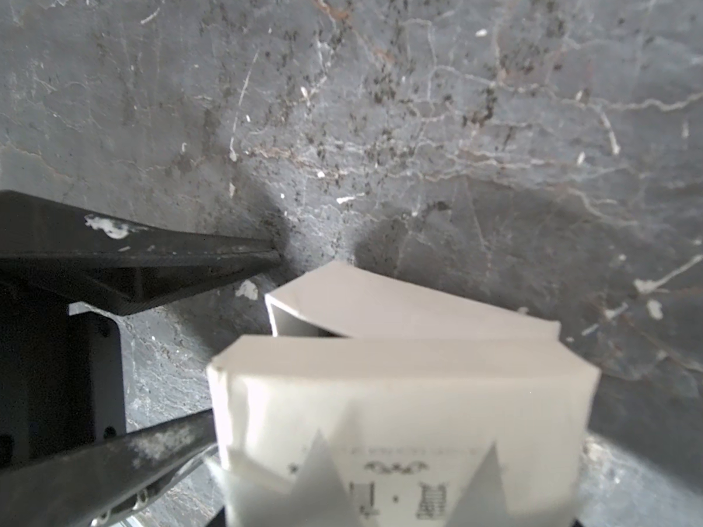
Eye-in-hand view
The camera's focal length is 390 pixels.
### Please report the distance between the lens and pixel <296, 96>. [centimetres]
13.8 cm

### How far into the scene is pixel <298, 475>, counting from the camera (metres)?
0.071 m

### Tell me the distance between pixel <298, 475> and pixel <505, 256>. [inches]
2.9 in

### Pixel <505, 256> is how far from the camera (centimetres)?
10.7 cm

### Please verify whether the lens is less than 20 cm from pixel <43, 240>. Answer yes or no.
yes

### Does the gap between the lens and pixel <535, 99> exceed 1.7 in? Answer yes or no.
yes

